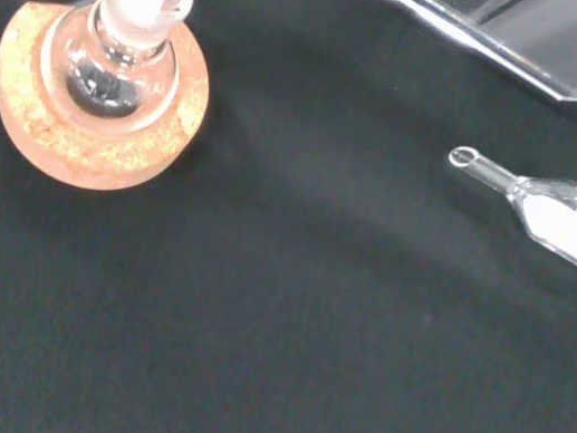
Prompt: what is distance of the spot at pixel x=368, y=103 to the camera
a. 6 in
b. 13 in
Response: b.

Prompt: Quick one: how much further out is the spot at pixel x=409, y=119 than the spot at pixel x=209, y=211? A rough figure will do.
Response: 2 in

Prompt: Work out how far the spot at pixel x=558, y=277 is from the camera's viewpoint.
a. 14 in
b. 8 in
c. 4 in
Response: a.

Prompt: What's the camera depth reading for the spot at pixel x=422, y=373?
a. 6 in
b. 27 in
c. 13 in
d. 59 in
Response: c.

